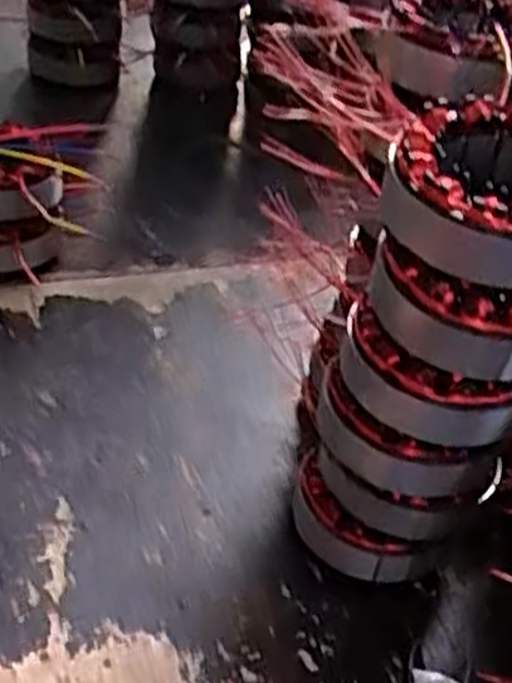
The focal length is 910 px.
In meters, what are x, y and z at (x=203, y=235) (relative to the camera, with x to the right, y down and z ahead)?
(-0.040, -0.080, 0.716)

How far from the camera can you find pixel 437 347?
35.1 cm

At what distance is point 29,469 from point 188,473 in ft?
0.283

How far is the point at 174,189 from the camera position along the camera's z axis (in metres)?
0.885

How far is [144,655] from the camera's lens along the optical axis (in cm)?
41.6

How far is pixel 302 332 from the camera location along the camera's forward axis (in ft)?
1.902

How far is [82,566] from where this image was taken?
0.452 m

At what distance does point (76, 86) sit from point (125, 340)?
0.418 m

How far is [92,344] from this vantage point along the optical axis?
0.607m

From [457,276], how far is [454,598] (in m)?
0.206

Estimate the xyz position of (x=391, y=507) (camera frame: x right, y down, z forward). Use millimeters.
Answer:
(64, 78, 424)

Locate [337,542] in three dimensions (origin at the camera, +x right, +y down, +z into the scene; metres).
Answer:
(0.042, 0.102, 0.457)

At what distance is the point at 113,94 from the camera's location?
0.970 m

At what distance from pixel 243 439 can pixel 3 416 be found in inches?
5.56

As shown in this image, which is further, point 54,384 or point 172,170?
point 172,170

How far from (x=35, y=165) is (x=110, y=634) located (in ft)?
1.116

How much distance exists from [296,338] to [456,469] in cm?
20.3

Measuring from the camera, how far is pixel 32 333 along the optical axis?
0.602m

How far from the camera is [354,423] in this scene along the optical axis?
15.88 inches

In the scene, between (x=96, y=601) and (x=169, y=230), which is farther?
(x=169, y=230)

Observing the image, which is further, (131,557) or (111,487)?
(111,487)

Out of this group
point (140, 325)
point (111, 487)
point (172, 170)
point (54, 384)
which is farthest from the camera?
point (172, 170)

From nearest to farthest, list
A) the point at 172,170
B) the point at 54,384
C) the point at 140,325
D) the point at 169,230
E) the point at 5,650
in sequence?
the point at 5,650, the point at 54,384, the point at 140,325, the point at 169,230, the point at 172,170
